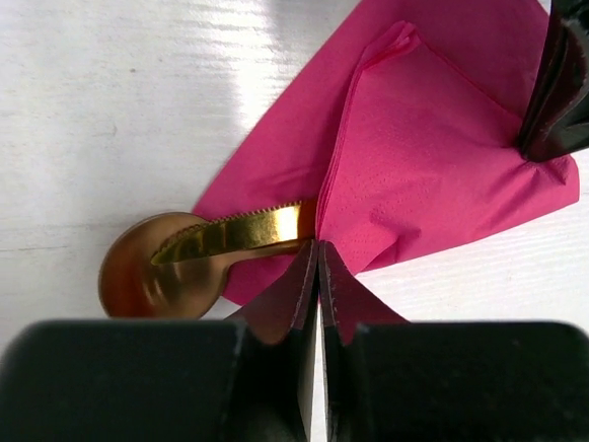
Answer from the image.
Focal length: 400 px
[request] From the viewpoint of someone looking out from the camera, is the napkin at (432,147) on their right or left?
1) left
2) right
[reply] 2)
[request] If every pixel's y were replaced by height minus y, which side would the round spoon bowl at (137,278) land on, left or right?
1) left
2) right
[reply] 1)
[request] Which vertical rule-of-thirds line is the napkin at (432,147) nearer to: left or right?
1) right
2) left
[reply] 1)
